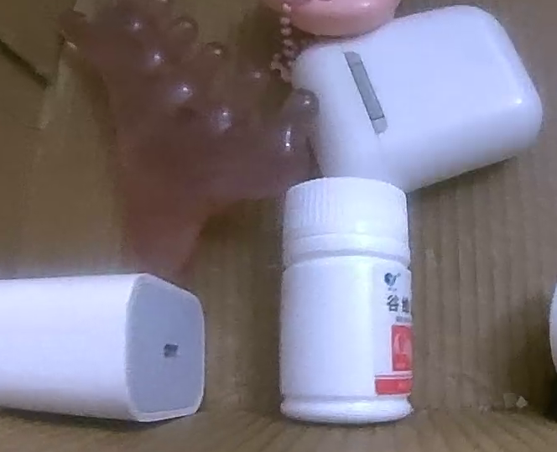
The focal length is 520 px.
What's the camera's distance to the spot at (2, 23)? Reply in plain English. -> Close to 13.2 cm.
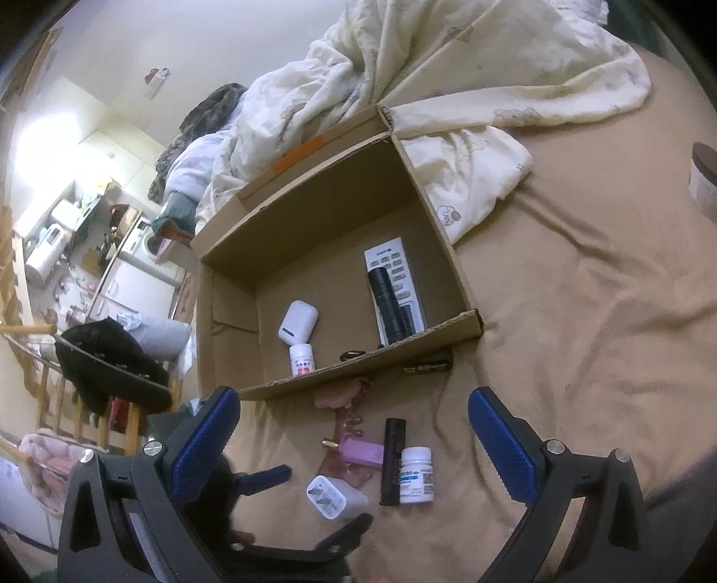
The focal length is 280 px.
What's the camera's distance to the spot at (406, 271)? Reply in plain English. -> Close to 26.9 cm.
